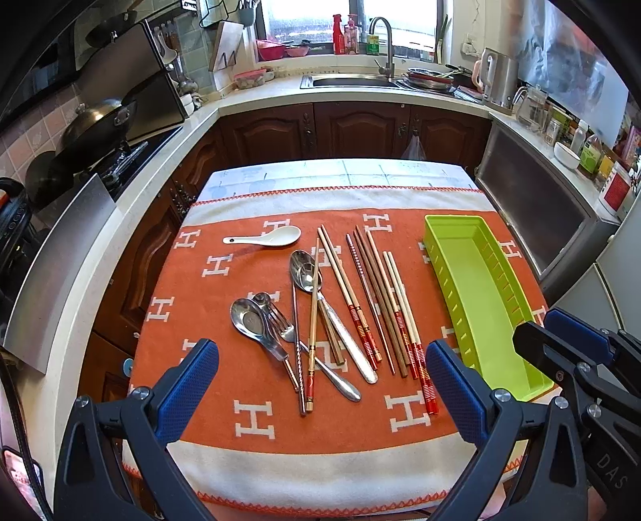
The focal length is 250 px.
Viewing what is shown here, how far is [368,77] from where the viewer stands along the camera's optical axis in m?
0.948

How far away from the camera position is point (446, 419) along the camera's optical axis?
22.0 centimetres

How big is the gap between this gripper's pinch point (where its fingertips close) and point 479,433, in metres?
0.094

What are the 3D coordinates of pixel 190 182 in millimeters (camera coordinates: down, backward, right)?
(-259, -611, -371)

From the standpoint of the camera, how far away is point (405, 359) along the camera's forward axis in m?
0.268

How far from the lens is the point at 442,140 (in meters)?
0.819

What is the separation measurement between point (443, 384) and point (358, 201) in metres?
0.404

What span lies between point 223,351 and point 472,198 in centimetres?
55.9

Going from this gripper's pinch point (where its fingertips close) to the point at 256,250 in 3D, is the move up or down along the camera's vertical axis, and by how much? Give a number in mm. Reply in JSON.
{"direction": "up", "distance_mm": 70}

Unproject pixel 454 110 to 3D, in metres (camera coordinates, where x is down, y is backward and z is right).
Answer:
(-0.630, -0.699, 0.527)

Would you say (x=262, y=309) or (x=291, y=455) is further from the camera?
(x=262, y=309)

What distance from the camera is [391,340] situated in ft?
0.937

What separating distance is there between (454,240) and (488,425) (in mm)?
387

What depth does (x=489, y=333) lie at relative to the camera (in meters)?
0.276

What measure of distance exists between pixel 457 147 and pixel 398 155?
0.279 m

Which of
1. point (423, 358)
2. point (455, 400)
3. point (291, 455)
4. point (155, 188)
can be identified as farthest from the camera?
point (155, 188)

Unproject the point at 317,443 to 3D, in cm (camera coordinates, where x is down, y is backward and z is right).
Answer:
(18.5, -22.0, -0.1)

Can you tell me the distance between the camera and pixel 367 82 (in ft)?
2.837

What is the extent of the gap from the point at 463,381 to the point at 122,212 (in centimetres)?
52.4

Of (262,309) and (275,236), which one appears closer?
(262,309)

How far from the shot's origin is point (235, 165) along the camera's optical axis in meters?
0.906

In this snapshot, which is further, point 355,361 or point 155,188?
point 155,188

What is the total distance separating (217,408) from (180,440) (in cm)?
7.2

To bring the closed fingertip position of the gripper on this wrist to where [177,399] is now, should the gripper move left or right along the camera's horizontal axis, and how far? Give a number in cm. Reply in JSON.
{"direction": "left", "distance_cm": 5.1}

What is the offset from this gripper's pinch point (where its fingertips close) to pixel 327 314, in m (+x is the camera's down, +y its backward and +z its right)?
(0.017, -0.174, 0.011)

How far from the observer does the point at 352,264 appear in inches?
14.28

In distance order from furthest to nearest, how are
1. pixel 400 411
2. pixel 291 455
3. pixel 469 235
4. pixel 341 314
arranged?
pixel 469 235, pixel 341 314, pixel 400 411, pixel 291 455
